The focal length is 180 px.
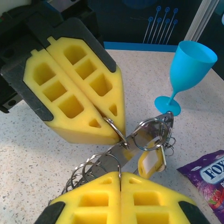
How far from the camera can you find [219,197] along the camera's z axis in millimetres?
309

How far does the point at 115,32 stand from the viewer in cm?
68.4

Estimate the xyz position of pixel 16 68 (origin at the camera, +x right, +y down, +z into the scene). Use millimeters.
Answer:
(-51, -23, 98)

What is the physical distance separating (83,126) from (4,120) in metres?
0.34

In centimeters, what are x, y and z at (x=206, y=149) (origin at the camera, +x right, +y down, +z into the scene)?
(22.0, 8.7, 41.3)

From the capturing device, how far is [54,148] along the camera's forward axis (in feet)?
1.15

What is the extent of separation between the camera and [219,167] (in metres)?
0.35

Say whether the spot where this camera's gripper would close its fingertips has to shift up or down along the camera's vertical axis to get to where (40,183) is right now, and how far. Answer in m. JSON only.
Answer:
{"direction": "down", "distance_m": 0.083}

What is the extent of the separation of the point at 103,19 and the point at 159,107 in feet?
1.25

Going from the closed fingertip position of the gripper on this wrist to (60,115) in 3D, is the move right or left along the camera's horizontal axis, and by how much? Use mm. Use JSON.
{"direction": "left", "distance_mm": 31}

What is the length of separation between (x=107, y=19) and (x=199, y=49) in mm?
369

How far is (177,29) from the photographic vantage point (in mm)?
740

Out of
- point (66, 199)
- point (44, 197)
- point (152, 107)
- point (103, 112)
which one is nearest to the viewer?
point (66, 199)

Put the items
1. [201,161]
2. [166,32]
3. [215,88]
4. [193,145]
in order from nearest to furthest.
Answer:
1. [201,161]
2. [193,145]
3. [215,88]
4. [166,32]

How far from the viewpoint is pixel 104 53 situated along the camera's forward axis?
105 millimetres

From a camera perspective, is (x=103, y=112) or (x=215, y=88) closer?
(x=103, y=112)

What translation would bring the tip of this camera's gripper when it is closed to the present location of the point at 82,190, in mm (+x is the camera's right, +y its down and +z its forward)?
(-16, -5, -21)

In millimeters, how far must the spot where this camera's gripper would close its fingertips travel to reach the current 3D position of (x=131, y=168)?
267

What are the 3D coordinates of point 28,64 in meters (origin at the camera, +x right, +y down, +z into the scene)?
(-0.045, -0.025, 0.099)

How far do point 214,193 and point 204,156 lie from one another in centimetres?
9.5

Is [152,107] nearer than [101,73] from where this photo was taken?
No

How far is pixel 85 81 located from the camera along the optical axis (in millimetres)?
99

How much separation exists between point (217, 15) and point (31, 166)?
30.96 inches

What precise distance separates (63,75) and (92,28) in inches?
2.62

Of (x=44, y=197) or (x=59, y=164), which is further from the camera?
(x=59, y=164)

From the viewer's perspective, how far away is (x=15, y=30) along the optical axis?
105mm

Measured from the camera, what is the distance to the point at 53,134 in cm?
36.9
